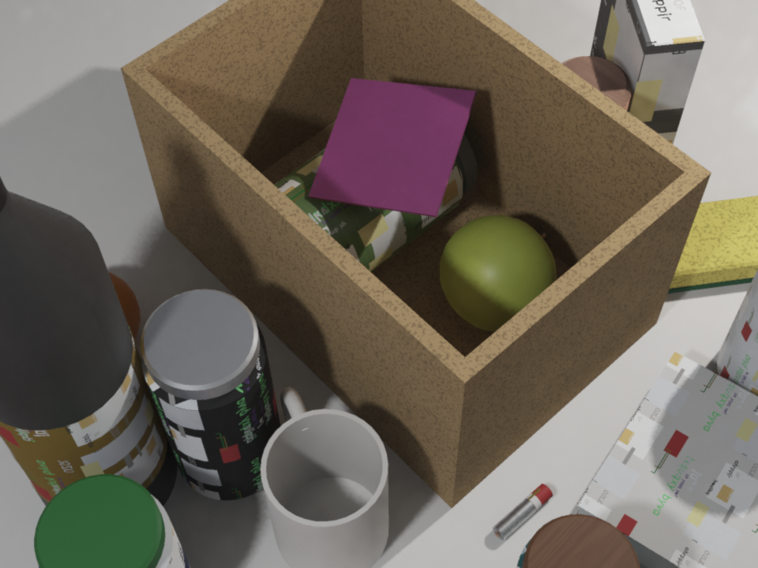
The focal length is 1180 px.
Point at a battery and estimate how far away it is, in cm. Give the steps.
Position in the image: (522, 511)
Edge pixels: (496, 535), (549, 487)
Apparent size = sqrt((549 - 496)**2 + (535 - 487)**2) = 72 px
Actual size ~ 4.6 cm
Distance = focal length * actual size / apparent size = 1180 * 4.6 / 72 = 75.4 cm
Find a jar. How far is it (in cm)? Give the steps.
Position in the image: (212, 390)
Edge pixels: (159, 415), (270, 373)
Apparent size = sqrt((270 - 159)**2 + (415 - 373)**2) = 119 px
Actual size ~ 6.8 cm
Distance = focal length * actual size / apparent size = 1180 * 6.8 / 119 = 67.4 cm
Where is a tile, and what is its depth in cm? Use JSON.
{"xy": [393, 146], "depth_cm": 76.4}
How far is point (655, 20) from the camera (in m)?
0.749
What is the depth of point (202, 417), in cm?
65.1
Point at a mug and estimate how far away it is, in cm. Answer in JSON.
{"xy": [326, 487], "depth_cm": 75.6}
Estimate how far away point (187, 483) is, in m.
0.756
